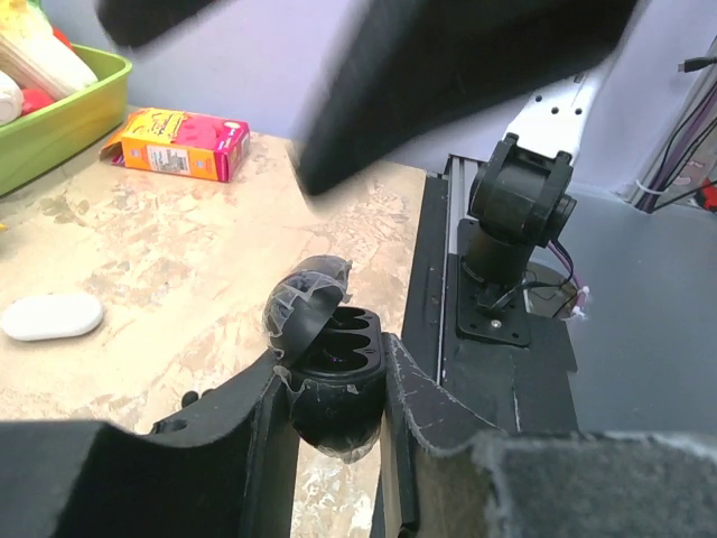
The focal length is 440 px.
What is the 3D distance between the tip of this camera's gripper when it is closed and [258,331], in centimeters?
25.2

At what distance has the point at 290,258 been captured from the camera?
46.5cm

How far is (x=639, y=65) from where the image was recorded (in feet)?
1.876

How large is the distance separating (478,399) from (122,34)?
33.6 centimetres

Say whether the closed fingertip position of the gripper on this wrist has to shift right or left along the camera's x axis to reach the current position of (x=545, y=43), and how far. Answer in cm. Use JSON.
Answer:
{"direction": "right", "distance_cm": 4.7}

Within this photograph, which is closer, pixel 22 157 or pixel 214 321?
pixel 214 321

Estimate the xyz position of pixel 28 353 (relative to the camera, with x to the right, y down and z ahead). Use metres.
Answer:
(-0.259, 0.062, 0.332)

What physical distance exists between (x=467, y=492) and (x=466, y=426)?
0.032m

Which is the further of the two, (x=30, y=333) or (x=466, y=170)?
(x=466, y=170)

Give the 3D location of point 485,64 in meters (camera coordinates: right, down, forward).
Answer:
(0.025, -0.043, 0.089)

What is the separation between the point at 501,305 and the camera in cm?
43.2

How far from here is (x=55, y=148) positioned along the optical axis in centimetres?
50.6

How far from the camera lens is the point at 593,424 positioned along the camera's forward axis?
352 millimetres

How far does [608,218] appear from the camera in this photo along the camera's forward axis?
0.624 m

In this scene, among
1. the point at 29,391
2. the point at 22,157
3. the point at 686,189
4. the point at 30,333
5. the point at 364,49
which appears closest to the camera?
the point at 364,49

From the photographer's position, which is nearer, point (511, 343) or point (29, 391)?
point (29, 391)

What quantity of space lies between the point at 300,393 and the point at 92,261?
0.404 metres

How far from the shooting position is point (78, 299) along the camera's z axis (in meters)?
0.352

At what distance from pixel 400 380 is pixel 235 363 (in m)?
0.283

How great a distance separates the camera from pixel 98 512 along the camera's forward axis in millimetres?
38

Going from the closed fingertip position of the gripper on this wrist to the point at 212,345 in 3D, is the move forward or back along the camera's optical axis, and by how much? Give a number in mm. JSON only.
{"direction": "forward", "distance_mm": 216}

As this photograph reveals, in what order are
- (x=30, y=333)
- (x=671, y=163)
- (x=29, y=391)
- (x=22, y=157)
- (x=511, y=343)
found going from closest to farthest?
(x=29, y=391)
(x=30, y=333)
(x=511, y=343)
(x=22, y=157)
(x=671, y=163)

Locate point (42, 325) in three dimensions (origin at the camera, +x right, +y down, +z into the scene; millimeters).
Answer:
(-248, 41, 331)

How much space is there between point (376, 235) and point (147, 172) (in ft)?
0.996

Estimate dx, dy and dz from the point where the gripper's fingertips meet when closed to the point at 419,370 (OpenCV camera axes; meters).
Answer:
(0.021, 0.000, -0.041)

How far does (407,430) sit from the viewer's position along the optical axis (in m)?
0.074
